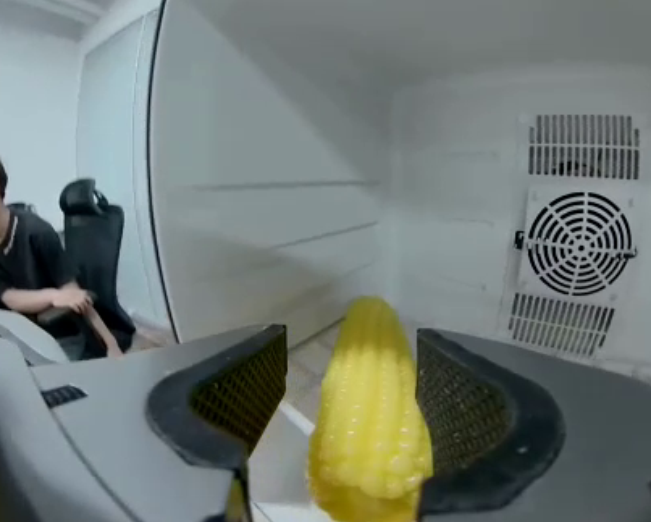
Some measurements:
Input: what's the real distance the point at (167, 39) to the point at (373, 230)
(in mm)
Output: 210 millimeters.
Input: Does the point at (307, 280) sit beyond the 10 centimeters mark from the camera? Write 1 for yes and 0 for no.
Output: 1
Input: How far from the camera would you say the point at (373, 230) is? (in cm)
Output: 22.7 centimeters.
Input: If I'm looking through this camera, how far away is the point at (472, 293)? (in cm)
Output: 20.1 centimeters.
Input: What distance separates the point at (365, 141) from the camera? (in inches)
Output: 7.5 inches.
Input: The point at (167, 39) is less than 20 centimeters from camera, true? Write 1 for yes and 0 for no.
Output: 1
